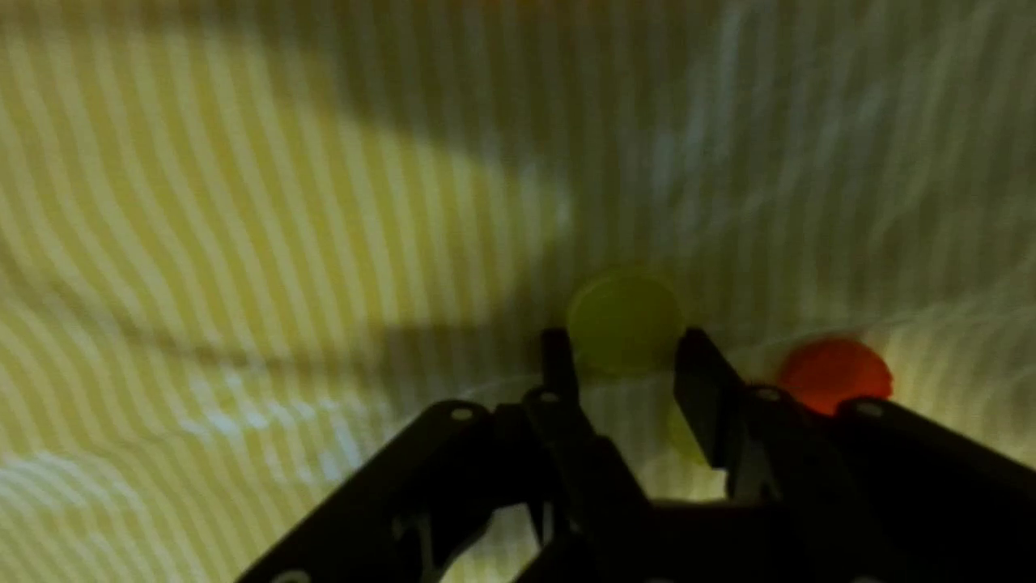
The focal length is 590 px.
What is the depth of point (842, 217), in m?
0.151
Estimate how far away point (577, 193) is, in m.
0.146
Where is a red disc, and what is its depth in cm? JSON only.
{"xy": [832, 371], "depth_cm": 16.4}
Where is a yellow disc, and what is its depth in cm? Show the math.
Location: (624, 310)
Edges: (567, 322), (682, 322)
Span in pixels = 682 − 567 = 115 px
True span ≈ 3.1 cm
Depth = focal length × true span / span in pixels = 590 × 3.1 / 115 = 15.9 cm
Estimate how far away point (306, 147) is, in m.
0.138
